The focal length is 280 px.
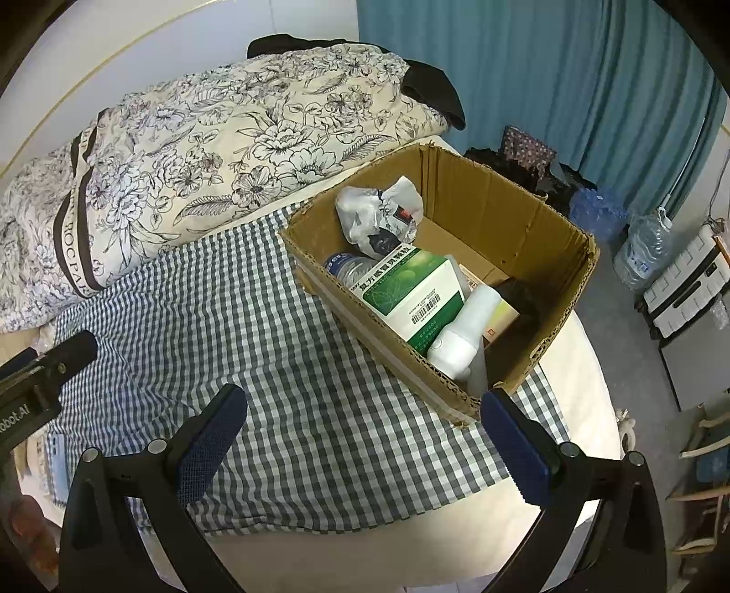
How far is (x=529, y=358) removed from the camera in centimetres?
18.2

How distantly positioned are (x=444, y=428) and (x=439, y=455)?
3.4cm

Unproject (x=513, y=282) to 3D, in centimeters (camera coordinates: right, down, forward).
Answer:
(19.2, -2.9, 32.6)

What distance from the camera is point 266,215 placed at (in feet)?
1.658

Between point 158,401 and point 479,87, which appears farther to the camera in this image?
point 479,87

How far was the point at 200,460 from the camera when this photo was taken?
64 millimetres

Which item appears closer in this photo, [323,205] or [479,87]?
[323,205]

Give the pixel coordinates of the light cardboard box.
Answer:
(542,314)

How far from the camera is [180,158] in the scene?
0.424 meters

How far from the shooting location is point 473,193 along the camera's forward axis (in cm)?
33.1

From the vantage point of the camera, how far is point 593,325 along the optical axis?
3.119 ft

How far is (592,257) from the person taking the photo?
211mm

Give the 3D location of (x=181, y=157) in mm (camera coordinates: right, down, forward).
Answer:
(-377, -303, 425)

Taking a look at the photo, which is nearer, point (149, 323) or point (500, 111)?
point (149, 323)

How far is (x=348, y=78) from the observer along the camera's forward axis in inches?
20.19

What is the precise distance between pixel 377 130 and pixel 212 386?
59.8cm

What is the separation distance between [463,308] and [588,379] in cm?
24.4

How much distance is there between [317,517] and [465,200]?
447 millimetres
